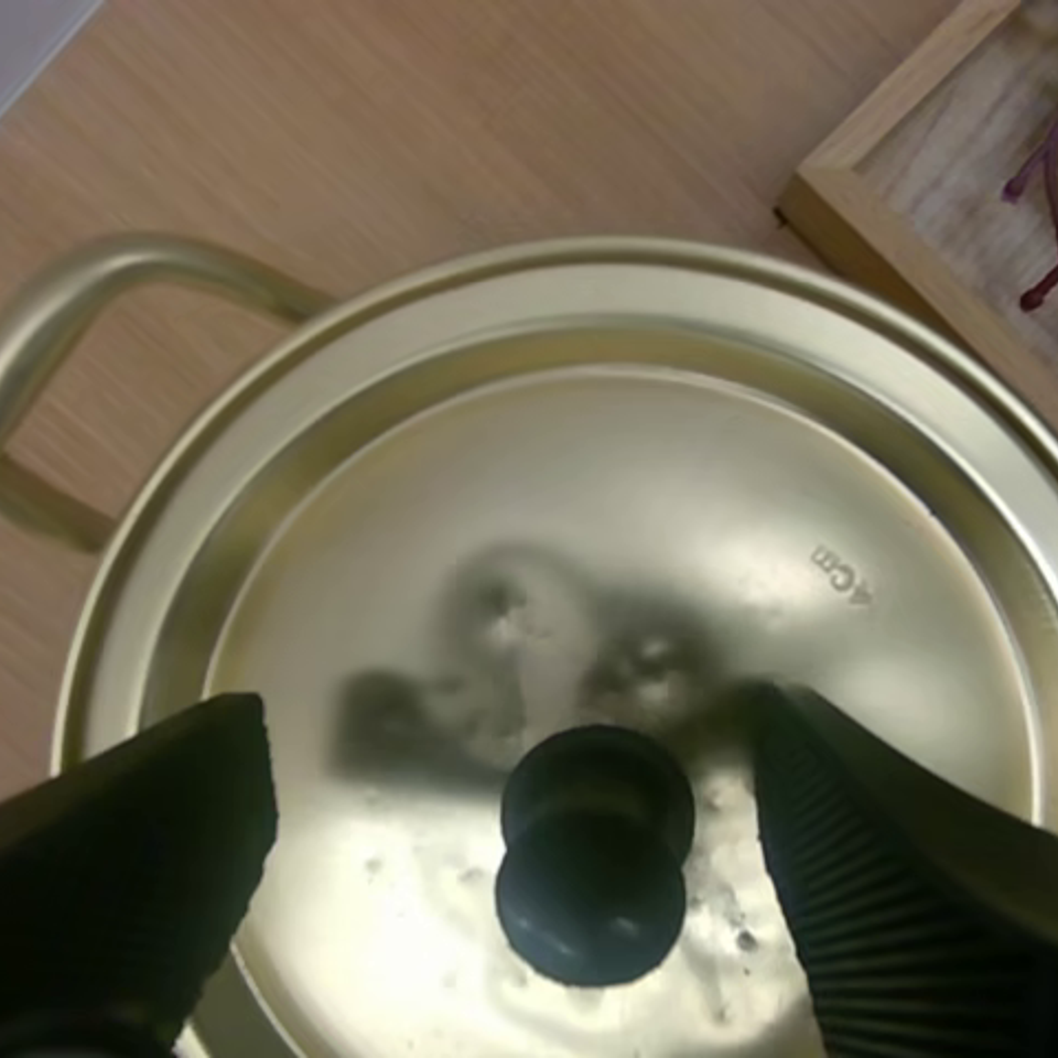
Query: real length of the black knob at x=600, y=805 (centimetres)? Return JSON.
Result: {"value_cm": 3.5}
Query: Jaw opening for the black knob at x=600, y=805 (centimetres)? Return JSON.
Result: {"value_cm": 2.2}
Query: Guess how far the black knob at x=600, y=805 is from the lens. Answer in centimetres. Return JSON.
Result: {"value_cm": 10.8}
